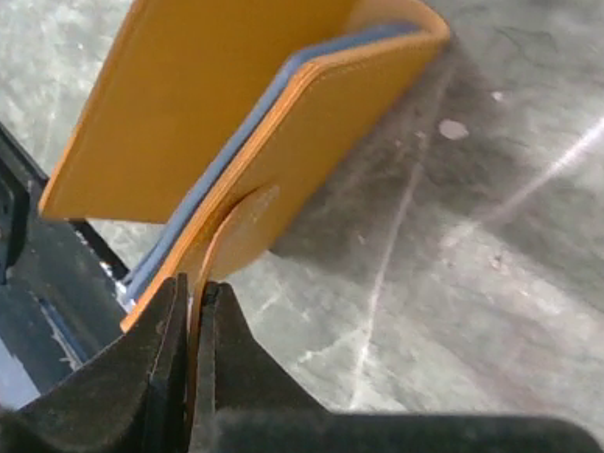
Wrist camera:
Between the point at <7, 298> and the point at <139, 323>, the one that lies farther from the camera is the point at <7, 298>.
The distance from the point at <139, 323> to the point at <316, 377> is 136 millimeters.
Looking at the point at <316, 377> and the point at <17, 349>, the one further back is the point at <17, 349>.
